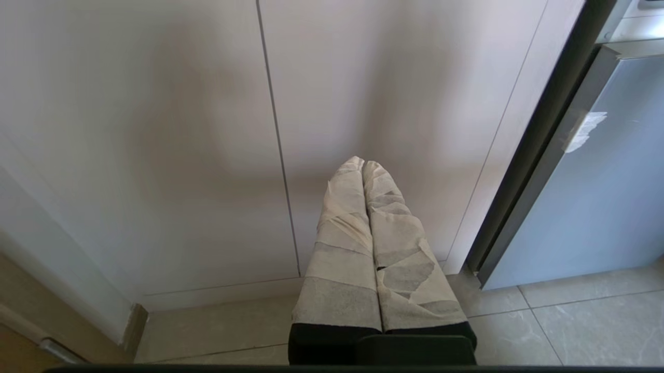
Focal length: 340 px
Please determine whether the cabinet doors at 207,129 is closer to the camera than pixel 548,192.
Yes.

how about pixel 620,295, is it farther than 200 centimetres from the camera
No.

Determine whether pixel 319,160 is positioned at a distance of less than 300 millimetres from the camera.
No.

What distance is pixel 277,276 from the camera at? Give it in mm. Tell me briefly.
The distance between the lens and pixel 277,276 is 998 millimetres.

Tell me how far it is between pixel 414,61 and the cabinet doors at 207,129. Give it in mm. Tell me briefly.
The 3D distance between pixel 414,61 and the cabinet doors at 207,129 comes to 381 millimetres.

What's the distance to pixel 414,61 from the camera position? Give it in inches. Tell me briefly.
The range from the camera to pixel 414,61 is 22.9 inches.

